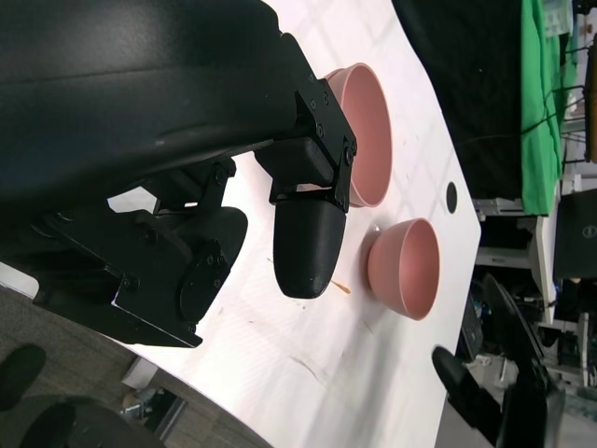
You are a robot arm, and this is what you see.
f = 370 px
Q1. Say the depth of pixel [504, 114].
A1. 0.919 m

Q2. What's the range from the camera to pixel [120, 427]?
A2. 0.487 m

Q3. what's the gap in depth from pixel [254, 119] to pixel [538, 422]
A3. 0.211 m

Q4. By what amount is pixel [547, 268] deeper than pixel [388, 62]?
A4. 0.813 m

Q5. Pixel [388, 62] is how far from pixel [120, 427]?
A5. 0.609 m

